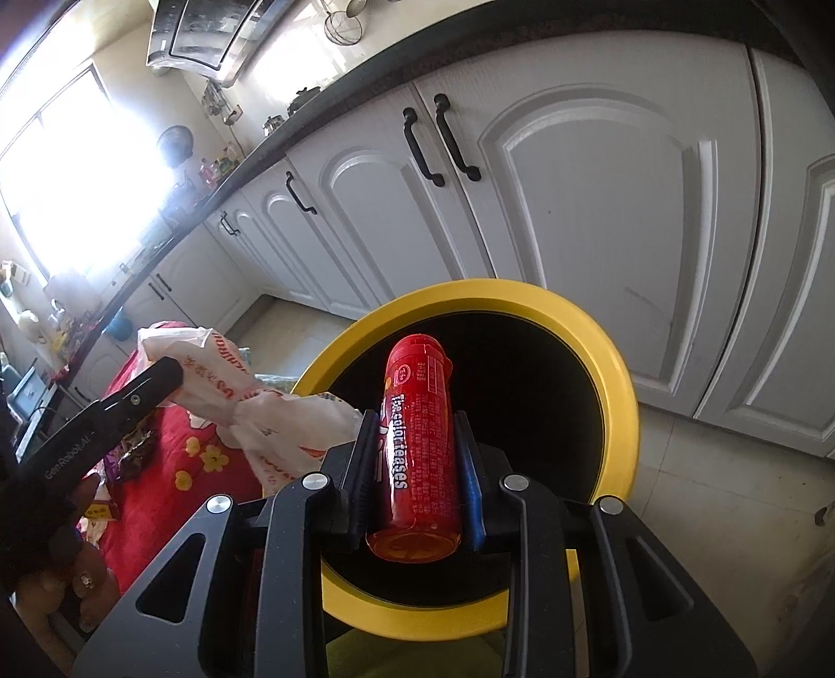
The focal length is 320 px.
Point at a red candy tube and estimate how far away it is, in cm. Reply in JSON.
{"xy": [418, 519], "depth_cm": 7.6}
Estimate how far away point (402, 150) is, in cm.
41.2
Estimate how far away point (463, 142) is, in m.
0.34
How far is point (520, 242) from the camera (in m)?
0.43
